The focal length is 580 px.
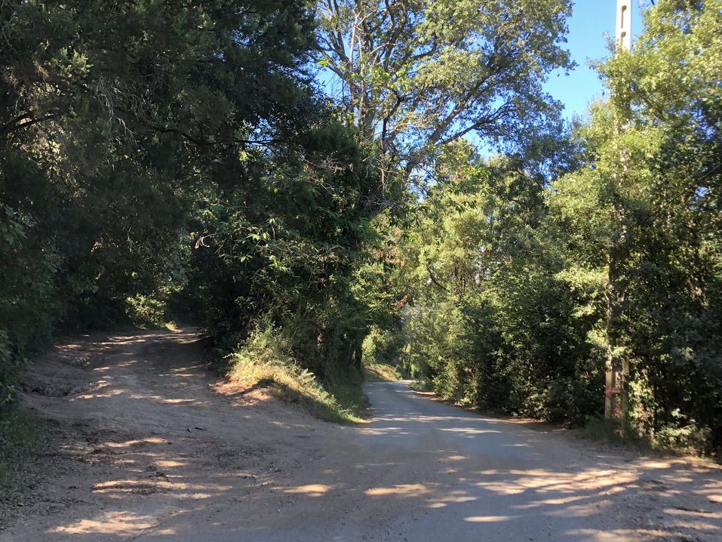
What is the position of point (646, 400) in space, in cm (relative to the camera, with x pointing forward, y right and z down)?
(1204, 594, 269)

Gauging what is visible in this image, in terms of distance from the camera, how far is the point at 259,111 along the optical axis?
10.1 meters

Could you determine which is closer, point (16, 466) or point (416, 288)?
point (16, 466)

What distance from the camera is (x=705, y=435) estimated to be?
10.6 metres

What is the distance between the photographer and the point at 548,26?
19.8m

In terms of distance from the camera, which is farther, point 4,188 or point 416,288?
point 416,288

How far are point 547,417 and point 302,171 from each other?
38.0 feet

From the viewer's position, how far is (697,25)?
417 inches

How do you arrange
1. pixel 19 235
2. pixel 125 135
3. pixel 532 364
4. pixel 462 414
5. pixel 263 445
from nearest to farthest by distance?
pixel 19 235 → pixel 125 135 → pixel 263 445 → pixel 532 364 → pixel 462 414

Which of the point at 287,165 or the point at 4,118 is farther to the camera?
the point at 287,165

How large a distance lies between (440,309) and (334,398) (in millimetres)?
15469

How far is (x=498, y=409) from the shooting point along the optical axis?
886 inches

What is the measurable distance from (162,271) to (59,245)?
5.72 meters

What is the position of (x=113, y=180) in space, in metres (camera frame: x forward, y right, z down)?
(8.71, -3.74, -1.36)

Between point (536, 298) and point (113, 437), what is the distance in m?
11.9

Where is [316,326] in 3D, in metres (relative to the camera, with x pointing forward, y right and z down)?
(18.23, -1.41, 1.76)

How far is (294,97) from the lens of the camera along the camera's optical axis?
9725 millimetres

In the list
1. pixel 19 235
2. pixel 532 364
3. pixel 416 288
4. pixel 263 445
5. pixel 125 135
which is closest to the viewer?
pixel 19 235

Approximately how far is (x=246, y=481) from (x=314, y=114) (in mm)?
6706

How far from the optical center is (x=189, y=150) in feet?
34.2

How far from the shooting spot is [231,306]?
18.7 meters

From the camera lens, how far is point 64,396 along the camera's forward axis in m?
12.0

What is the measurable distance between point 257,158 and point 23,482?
645 centimetres
